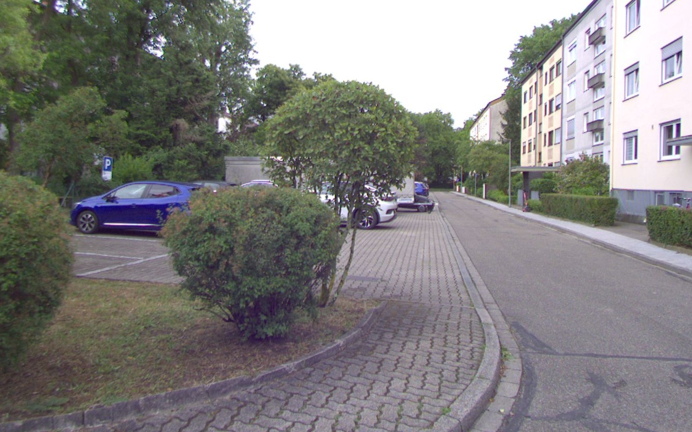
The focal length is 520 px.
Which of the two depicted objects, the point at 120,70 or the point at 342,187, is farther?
the point at 120,70

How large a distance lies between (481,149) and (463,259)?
45980mm

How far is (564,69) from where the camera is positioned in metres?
42.4

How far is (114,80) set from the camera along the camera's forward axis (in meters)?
24.7

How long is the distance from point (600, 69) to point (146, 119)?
2851 centimetres

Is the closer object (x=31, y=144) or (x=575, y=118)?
(x=31, y=144)

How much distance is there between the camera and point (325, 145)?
18.1 ft

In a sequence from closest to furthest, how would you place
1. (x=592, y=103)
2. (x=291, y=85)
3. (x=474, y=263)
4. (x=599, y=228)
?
(x=474, y=263)
(x=599, y=228)
(x=592, y=103)
(x=291, y=85)

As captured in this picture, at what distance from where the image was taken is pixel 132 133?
21.8 metres

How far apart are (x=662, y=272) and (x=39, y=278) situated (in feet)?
32.8

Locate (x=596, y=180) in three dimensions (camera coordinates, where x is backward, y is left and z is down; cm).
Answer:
(-2605, -1210, -171)

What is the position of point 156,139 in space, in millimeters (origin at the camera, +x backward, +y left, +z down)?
(-22238, 8302, -3223)

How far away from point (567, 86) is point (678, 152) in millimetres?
24158

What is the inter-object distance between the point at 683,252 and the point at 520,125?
57.3 meters

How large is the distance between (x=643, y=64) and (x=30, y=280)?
76.6 feet

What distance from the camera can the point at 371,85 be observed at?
18.7 feet

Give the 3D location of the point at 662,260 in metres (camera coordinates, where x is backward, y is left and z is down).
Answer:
(-10.96, -6.35, 0.85)

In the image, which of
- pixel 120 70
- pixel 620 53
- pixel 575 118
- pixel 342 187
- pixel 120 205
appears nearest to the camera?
pixel 342 187

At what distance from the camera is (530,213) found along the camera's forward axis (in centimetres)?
2656

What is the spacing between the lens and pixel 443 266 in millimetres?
9659

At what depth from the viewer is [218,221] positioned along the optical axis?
152 inches

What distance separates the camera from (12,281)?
669cm
